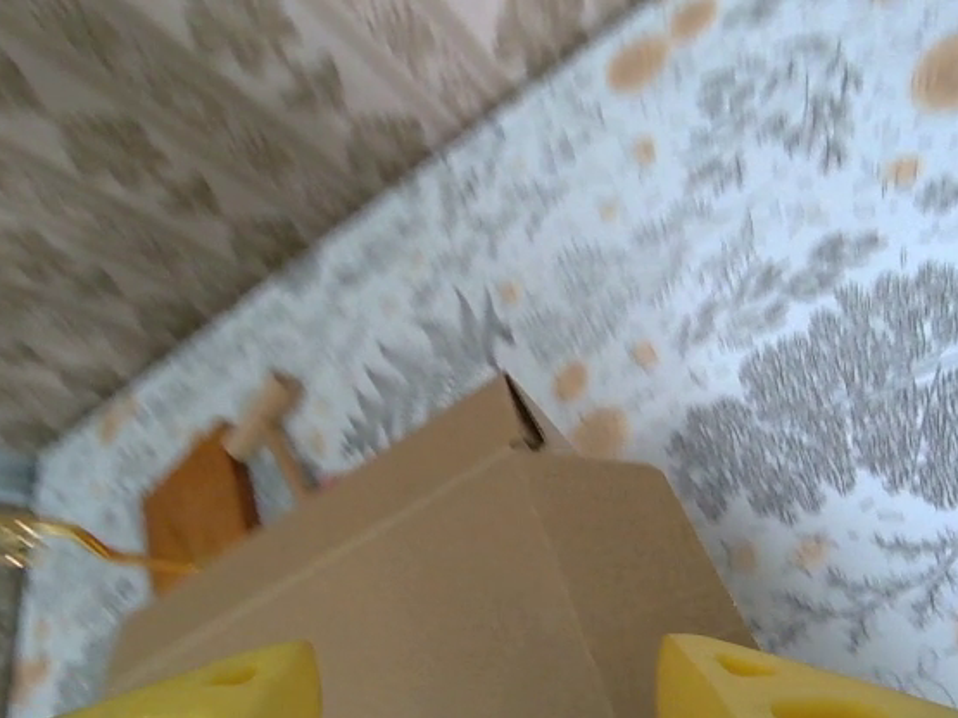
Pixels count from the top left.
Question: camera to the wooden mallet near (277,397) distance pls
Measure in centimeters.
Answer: 50.9

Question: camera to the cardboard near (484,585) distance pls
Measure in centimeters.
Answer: 18.8

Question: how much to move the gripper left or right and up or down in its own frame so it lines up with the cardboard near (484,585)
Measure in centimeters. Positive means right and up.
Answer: 0.1, -5.1

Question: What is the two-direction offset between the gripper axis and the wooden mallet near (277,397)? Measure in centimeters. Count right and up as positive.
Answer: -15.1, -13.3

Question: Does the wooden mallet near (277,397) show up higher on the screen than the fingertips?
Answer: yes

